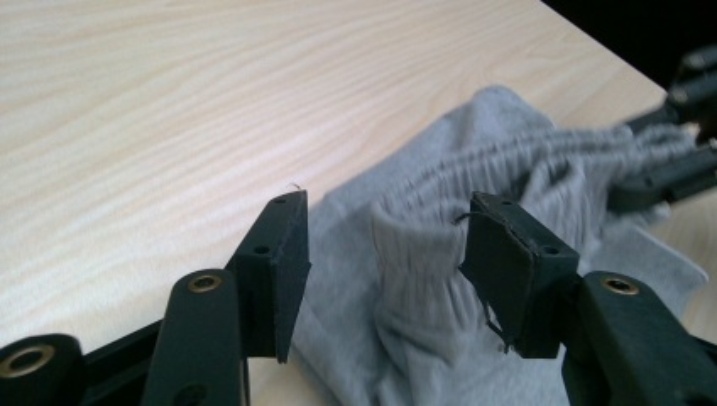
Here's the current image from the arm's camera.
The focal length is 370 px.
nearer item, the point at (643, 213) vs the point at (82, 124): the point at (643, 213)
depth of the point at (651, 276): 23 cm
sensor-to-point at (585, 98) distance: 35 cm
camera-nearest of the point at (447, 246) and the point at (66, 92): the point at (447, 246)
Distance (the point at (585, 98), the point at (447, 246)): 32 cm
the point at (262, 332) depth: 8 cm
